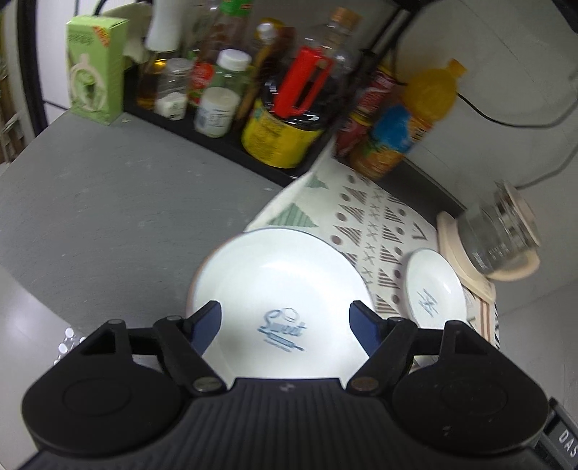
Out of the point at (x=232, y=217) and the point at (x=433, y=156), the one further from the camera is the point at (x=433, y=156).
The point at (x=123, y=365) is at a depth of 59 millimetres.
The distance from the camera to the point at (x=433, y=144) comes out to 458 millimetres.
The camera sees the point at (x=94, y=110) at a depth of 285 millimetres.
